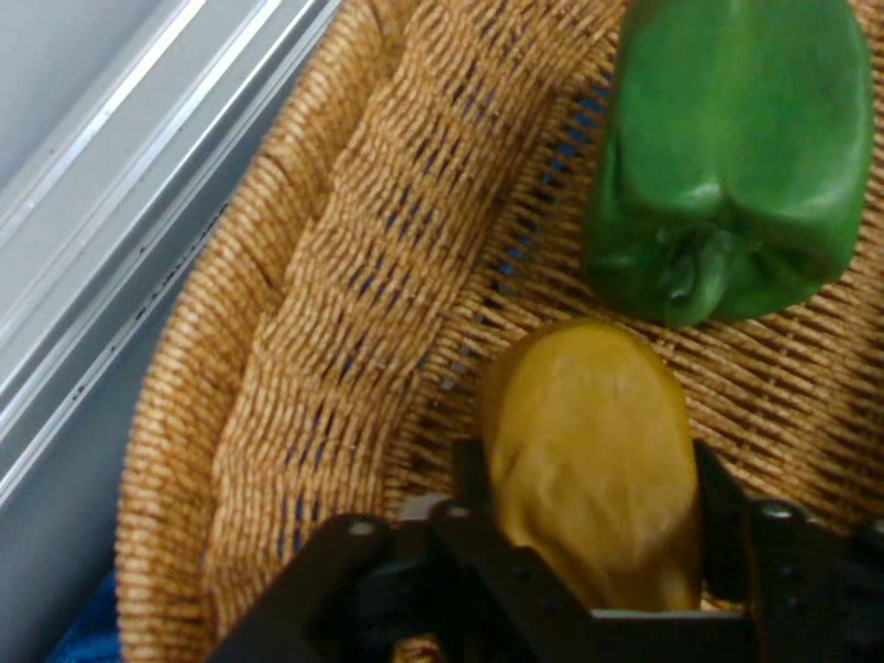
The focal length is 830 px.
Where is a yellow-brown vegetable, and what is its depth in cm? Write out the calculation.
Location: (584, 417)
Opposite edges: (492, 488), (693, 455)
Size in the image = √((693 − 492)² + (488 − 455)²) = 204 px
Physical size ≈ 3.8 cm
Distance = focal length × physical size ÷ size in the image = 830 × 3.8 ÷ 204 = 15.5 cm
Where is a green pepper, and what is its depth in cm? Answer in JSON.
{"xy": [725, 207], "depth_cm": 18.7}
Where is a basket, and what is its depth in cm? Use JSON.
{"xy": [397, 235], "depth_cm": 23.8}
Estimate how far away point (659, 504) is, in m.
0.153
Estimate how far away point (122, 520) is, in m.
0.166
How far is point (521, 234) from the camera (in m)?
0.253
